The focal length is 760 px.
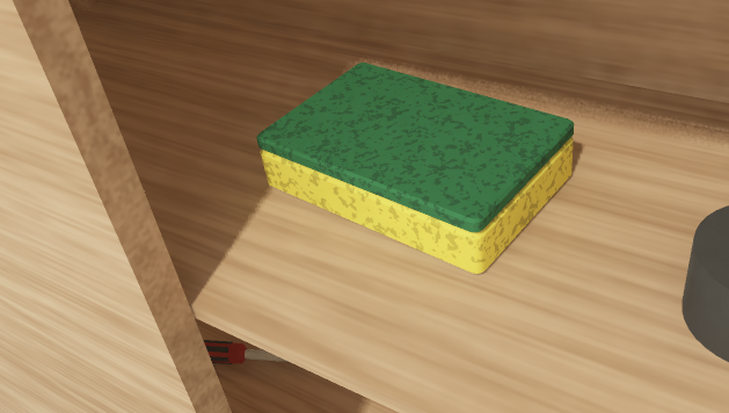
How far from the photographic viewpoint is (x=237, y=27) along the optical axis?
1.439ft

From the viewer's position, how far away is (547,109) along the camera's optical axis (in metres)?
0.329

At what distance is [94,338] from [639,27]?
256 millimetres

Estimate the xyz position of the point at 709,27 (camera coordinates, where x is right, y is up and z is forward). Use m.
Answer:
(0.138, 0.072, 0.301)

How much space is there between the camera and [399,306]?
0.250 m

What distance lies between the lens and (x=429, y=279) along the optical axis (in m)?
0.258

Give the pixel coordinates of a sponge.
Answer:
(421, 161)

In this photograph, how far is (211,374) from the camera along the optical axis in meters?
0.282

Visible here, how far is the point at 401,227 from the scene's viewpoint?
26.6 cm

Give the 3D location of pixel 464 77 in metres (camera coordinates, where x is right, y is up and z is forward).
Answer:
(0.048, 0.062, 0.360)

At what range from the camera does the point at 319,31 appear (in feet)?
1.376

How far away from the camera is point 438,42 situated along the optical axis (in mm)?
381
